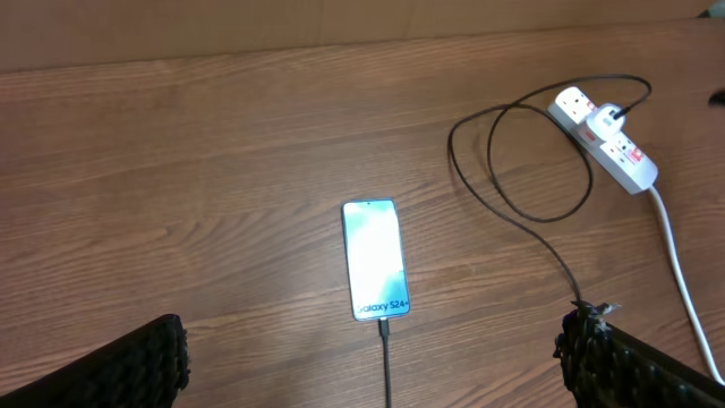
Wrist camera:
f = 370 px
How much does the wrist need to advance for the fingertips to be even with the phone seen at (374, 239) in inches? No need to be exact. Number only.
14

Can you see if the phone seen at (374, 239) is left of the fingertips?
No

